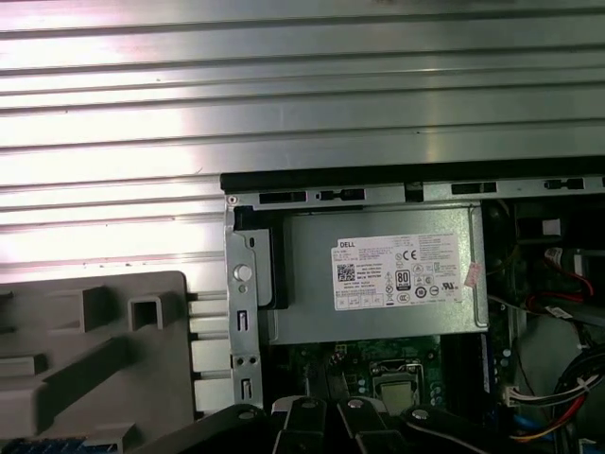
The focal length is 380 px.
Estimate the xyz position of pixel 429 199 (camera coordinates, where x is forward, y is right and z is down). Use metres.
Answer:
(0.216, 0.074, -0.019)

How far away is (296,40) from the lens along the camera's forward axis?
1.269 ft

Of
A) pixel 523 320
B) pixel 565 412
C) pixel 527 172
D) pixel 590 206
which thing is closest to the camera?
pixel 527 172

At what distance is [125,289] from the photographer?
371 millimetres

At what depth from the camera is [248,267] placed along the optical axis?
20.9cm

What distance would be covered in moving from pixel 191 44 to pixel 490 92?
1.037 feet

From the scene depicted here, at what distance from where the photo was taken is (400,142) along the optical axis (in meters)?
0.39

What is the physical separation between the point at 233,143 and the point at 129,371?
0.824 feet

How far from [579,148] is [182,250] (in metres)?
0.43

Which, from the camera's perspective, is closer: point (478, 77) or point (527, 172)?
point (527, 172)

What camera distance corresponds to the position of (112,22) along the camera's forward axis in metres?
0.38

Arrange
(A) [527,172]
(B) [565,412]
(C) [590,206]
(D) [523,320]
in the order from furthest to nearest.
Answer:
(D) [523,320] → (B) [565,412] → (C) [590,206] → (A) [527,172]

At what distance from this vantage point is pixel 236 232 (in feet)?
0.69

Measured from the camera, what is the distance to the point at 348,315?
0.731 feet

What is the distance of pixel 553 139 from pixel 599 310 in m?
0.19

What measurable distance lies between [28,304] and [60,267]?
0.150 feet

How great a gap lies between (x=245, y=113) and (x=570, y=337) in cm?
40.0

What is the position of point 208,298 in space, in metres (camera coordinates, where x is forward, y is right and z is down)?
(0.378, -0.095, 0.068)

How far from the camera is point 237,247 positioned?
0.21m

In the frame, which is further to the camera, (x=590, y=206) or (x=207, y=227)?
(x=207, y=227)

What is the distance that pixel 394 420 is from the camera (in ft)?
0.35

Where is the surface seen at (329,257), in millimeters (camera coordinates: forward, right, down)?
(223, 16, 16)
